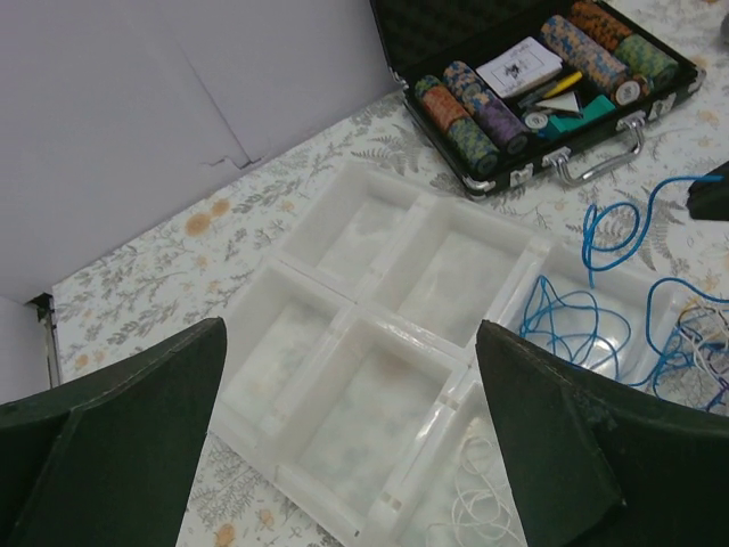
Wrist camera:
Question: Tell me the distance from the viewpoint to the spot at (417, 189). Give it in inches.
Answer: ~20.2 in

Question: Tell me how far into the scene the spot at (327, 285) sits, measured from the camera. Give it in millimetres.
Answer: ~446 mm

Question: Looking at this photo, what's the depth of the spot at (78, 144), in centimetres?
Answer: ~53.3 cm

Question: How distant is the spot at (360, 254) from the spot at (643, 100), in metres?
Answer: ~0.368 m

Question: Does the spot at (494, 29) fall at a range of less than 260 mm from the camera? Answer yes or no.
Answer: no

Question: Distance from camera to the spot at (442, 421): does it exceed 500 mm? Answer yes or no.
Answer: no

